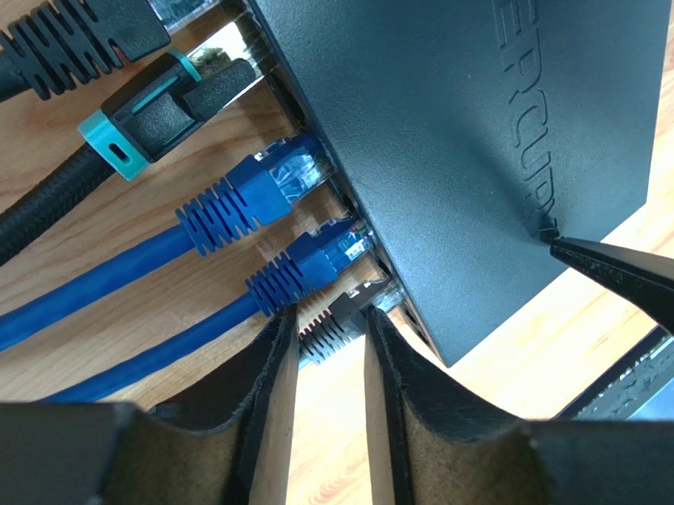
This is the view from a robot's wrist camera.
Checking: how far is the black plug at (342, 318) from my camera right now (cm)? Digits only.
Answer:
13.9
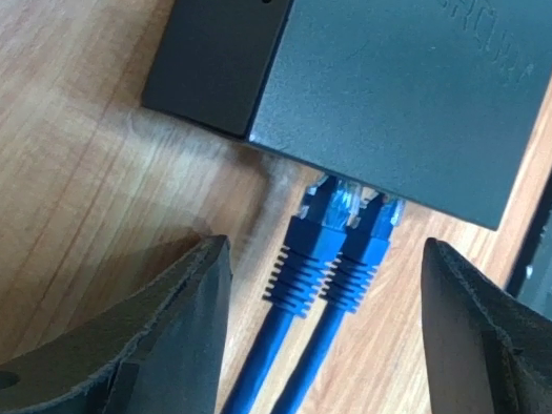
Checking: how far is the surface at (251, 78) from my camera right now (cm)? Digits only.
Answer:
11.0
